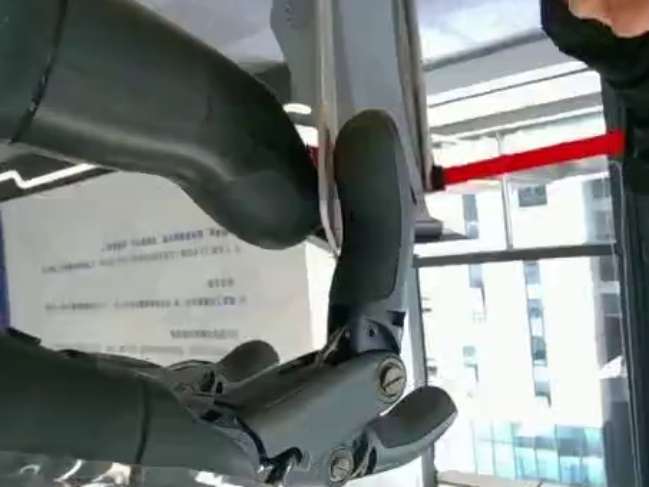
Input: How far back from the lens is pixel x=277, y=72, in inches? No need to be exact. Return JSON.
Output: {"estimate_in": 136}
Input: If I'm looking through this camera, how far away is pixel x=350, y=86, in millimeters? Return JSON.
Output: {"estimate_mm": 1256}
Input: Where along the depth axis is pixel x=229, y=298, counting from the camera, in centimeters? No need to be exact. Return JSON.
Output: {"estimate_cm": 370}
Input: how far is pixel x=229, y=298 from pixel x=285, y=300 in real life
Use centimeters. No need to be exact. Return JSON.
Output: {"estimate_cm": 44}
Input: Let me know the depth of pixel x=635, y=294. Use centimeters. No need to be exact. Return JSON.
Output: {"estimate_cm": 302}
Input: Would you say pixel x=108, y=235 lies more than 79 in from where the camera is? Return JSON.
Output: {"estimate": true}
